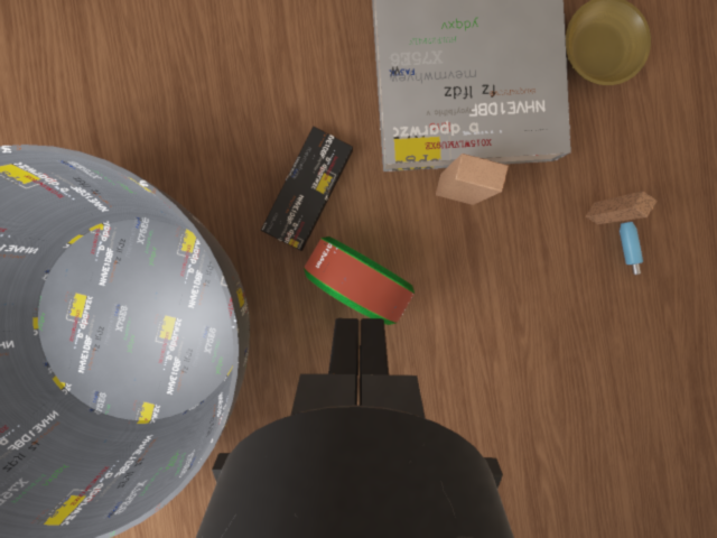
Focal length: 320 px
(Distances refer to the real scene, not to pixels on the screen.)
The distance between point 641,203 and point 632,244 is 2.3 inches.
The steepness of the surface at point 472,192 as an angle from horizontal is 90 deg.
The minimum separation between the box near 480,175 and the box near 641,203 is 4.2 inches.
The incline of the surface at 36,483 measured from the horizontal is 77 deg.
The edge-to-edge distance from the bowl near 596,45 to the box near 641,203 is 4.0 inches.
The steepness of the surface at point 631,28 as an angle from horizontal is 42 deg.
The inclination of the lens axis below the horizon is 88 deg.
